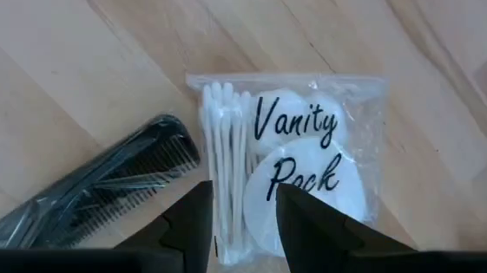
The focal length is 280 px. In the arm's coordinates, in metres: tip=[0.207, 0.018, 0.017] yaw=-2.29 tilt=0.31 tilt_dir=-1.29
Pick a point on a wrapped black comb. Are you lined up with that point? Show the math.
Wrapped black comb: pixel (105, 190)
Spot straight below the gripper: (231, 177)
Error right in the picture ≈ -0.057 m
Error up in the picture ≈ -0.005 m
Picture right, in the arm's axes = (cos(yaw), sin(yaw)) = (cos(-2.29), sin(-2.29)) = (-0.659, -0.752)
Picture up, in the arm's axes = (-sin(yaw), cos(yaw)) = (0.752, -0.659)
Move = error right · picture right + error up · picture up = -0.057 · (-0.659, -0.752) + (-0.005) · (0.752, -0.659) = (0.034, 0.046) m
New position = tip + move = (0.207, 0.018) + (0.034, 0.046) = (0.241, 0.064) m
Length of the move = √(0.034² + 0.046²) = 0.057 m
Lined up (within 0.02 m)? 0.057 ≥ 0.02, so no
